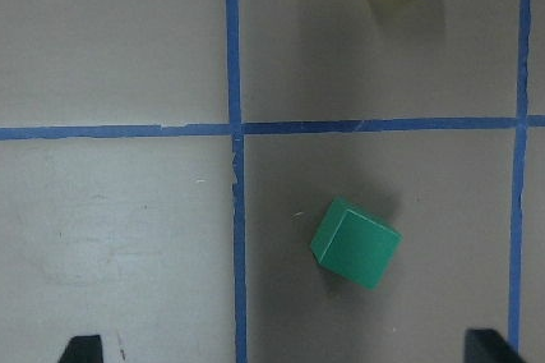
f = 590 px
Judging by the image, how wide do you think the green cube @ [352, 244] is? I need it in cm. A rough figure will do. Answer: 6 cm
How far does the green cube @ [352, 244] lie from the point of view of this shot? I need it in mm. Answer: 457 mm
